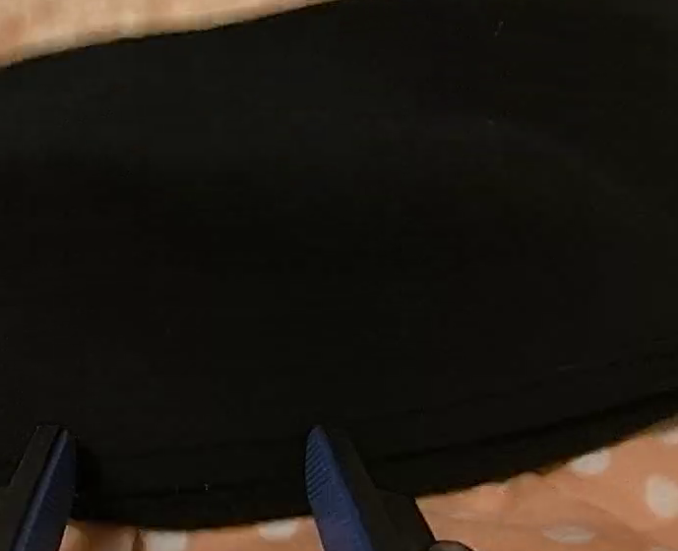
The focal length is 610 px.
please estimate depth for the spot @ (230, 234)
13.5 cm
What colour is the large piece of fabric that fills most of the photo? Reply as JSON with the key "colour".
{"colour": "black"}
What is the direct line distance between point (219, 279) and the spot @ (230, 234)?
1.1 cm
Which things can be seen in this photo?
A large piece of dark fabric, a spotted cloth beneath it and the two jaws of a gripper are in view.
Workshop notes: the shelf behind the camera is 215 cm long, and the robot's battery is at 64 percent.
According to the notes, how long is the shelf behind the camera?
215 cm
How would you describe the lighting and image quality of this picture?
The lighting is dim and warm, and the image is a little soft, with little detail visible in the darkest areas.
